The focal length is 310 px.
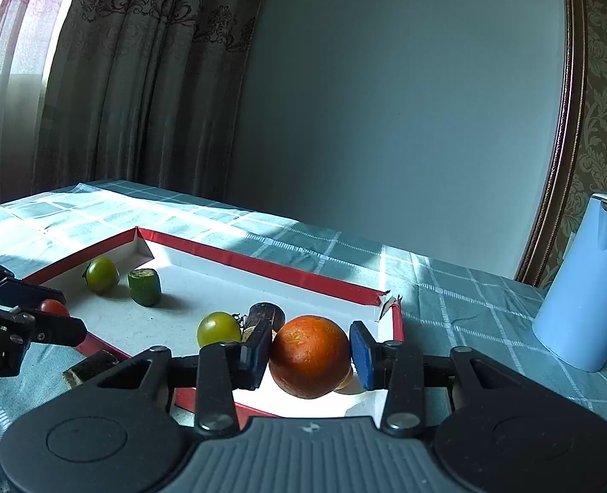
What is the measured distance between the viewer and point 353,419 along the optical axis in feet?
0.187

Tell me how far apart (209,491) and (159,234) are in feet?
1.208

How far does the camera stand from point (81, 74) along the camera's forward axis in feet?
2.342

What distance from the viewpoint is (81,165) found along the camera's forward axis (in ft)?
2.677

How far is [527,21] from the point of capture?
68.2cm

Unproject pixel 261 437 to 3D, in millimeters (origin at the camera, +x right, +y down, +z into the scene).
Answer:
(-8, 36, 52)

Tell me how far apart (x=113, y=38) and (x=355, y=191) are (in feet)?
3.282

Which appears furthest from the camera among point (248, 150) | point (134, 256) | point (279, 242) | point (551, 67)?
point (248, 150)

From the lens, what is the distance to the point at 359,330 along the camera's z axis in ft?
0.393

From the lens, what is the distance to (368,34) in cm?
98.6

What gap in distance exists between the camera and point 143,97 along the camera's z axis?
895mm

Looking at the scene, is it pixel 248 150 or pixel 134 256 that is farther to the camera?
pixel 248 150

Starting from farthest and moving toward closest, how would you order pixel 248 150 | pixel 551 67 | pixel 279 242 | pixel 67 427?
1. pixel 248 150
2. pixel 551 67
3. pixel 279 242
4. pixel 67 427

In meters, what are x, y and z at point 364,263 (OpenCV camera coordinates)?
(0.097, 0.027, 0.503)

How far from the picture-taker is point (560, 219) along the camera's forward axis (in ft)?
2.350

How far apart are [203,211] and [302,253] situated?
0.759ft

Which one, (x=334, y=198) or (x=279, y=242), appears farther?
(x=334, y=198)

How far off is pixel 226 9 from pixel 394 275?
123.3cm

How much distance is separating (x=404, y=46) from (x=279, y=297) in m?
1.049

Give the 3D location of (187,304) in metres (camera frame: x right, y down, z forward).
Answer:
(-0.114, 0.056, 0.295)

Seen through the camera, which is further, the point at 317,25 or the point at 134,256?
the point at 317,25

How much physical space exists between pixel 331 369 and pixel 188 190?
1.274m

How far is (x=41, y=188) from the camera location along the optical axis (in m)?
0.711
